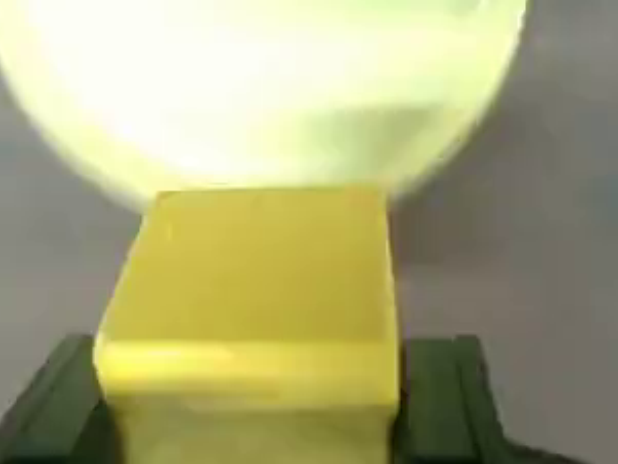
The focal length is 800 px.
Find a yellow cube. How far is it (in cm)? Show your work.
Position in the image: (251, 348)
Opposite edges: (97, 372), (401, 365)
Apparent span = √((401 - 97)² + (372 - 365)²) = 304 px
Real span ≈ 4.5 cm
Depth = focal length × real span / apparent span = 800 × 4.5 / 304 = 11.8 cm
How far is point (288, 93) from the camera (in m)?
0.279
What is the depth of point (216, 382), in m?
0.117
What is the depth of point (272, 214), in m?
0.156
